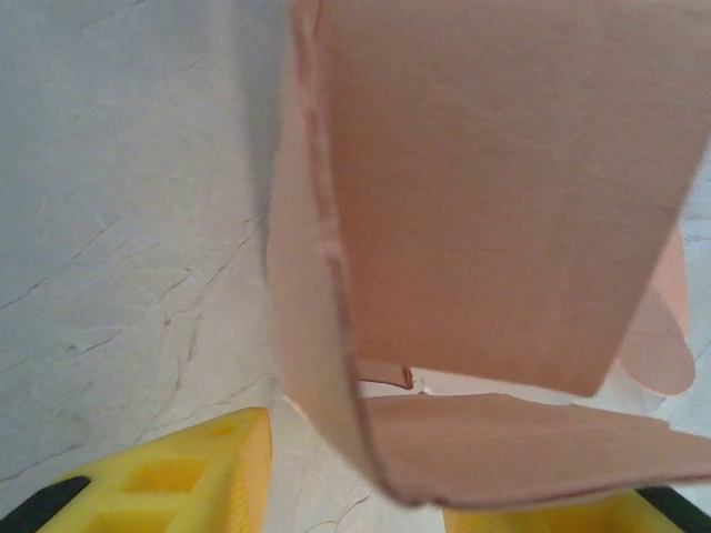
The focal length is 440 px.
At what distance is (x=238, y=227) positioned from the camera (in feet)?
0.464

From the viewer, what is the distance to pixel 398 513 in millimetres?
139

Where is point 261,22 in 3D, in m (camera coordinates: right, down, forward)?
(-0.032, -0.091, 0.160)

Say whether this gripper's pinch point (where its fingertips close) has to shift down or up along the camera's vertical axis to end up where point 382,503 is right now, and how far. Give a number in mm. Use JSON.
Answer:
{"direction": "down", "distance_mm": 40}

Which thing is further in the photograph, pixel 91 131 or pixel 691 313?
pixel 691 313

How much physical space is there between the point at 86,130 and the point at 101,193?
2.1 cm

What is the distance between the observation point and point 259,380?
134 mm

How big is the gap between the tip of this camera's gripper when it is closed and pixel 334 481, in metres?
0.052

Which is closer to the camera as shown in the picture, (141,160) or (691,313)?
(141,160)

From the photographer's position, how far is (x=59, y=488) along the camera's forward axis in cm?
6.2

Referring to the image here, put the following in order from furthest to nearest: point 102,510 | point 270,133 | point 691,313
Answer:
point 691,313 → point 270,133 → point 102,510

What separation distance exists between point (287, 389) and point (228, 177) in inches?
2.79

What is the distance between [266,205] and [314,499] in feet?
0.307

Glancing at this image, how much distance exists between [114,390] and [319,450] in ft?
0.204

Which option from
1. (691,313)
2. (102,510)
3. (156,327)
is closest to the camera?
(102,510)

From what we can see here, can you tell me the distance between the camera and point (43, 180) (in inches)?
4.95

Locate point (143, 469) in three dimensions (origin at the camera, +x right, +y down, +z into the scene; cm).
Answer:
(-3.3, 3.2, 6.9)

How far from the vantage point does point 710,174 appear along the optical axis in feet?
0.747

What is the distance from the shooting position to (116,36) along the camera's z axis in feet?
0.464

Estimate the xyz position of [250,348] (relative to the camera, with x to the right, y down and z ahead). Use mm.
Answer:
(-30, 25, 135)

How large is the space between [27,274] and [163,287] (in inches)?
1.40

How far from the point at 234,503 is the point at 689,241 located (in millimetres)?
240

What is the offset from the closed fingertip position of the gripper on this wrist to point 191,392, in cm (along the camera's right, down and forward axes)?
(-4.7, 0.1, 3.4)

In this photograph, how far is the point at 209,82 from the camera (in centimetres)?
14.8

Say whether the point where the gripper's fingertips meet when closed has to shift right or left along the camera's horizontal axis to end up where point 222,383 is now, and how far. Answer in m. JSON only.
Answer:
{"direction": "left", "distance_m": 0.039}

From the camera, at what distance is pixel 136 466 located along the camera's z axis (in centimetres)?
6.7
